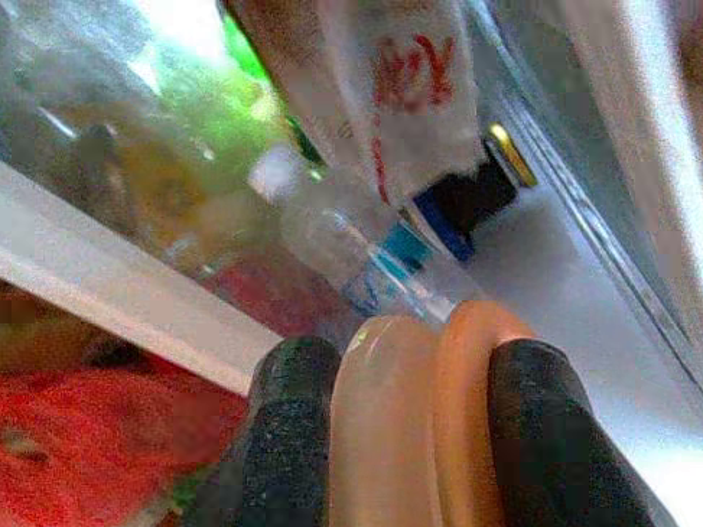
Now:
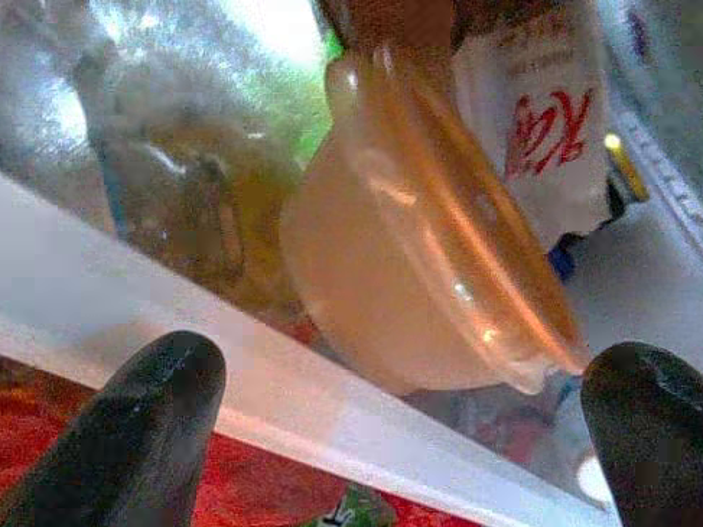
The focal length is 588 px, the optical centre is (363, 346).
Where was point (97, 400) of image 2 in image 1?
on the gripper
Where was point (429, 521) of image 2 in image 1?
hidden
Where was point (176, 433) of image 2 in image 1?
on the gripper
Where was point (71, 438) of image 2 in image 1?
on the gripper
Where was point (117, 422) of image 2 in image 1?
on the gripper
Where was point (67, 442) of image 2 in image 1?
on the gripper
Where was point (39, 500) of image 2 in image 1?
on the gripper
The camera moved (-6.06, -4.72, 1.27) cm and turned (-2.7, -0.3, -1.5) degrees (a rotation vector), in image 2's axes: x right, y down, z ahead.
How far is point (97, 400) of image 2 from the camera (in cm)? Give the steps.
In image 1: it moves with the camera, so can't triangulate
Depth ≈ 7.5 cm
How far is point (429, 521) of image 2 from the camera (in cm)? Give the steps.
In image 1: hidden, so can't triangulate
Depth ≈ 37.4 cm
